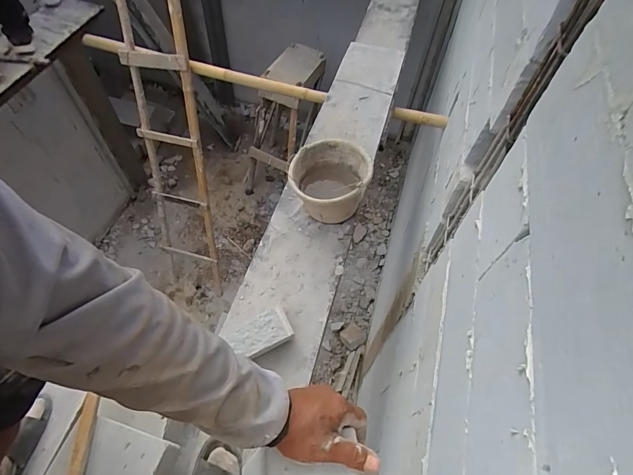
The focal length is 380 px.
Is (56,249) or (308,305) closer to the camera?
(56,249)

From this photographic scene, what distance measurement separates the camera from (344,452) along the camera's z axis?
1.304ft

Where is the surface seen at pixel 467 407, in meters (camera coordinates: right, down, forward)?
(0.250, 0.279, 0.633)

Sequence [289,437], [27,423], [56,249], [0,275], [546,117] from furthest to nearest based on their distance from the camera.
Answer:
[27,423] → [546,117] → [289,437] → [56,249] → [0,275]

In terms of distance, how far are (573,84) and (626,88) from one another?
144 millimetres

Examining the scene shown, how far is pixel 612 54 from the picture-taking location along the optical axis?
458 mm

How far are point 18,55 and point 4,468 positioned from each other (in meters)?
2.024

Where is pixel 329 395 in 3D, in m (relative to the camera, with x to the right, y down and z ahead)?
(0.015, 0.174, 0.426)

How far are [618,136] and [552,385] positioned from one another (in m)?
0.285

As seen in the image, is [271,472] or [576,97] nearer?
[271,472]

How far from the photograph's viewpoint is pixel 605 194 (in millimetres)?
402

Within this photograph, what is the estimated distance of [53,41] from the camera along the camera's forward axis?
202.9 centimetres

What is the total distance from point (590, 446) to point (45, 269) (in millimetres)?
452

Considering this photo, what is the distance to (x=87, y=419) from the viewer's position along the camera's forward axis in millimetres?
790

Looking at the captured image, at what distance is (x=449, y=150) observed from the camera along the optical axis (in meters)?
1.580

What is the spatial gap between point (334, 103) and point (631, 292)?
163.5 cm

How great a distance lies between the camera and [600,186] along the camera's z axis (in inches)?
16.28

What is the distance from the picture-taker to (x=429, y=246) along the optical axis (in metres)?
1.436

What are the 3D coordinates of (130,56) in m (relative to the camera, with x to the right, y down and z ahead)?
(-1.077, -1.048, 2.131)

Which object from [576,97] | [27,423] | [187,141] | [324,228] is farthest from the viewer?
[187,141]

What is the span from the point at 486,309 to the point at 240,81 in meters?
1.886

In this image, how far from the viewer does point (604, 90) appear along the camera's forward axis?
0.458 metres

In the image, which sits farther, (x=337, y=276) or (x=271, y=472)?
(x=337, y=276)
